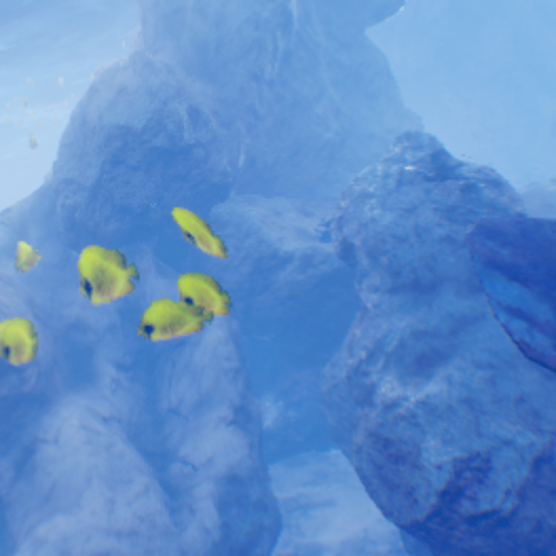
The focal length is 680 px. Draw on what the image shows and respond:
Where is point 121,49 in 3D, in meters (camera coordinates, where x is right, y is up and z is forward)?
(-8.22, 12.07, 33.63)

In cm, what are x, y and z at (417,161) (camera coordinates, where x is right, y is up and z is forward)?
(229, 207, 1214)

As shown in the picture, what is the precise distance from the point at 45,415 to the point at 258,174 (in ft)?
25.7

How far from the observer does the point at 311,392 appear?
15.6 metres

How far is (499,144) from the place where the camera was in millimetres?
33783

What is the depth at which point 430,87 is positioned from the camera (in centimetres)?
3301

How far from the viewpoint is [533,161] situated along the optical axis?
31.4 meters

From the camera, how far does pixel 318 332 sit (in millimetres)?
15248

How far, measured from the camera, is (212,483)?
11957mm

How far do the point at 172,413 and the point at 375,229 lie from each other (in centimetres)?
512

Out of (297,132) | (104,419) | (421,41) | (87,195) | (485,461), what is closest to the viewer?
(485,461)

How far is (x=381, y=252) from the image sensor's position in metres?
11.5

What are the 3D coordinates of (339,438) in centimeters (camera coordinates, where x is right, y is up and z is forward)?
(93, -272, 1292)

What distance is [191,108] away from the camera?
46.0 feet

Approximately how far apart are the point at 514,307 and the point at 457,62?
27.1 meters

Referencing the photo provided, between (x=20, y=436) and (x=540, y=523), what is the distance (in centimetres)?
771

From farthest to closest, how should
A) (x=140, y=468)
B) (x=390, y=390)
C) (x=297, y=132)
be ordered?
(x=297, y=132) > (x=140, y=468) > (x=390, y=390)

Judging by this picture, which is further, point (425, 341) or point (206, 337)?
point (206, 337)

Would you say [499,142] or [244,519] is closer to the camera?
[244,519]

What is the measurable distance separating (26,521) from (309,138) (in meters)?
11.5

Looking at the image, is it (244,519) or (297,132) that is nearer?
(244,519)

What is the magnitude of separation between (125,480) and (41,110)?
38.6 m

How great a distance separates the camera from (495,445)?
9030mm
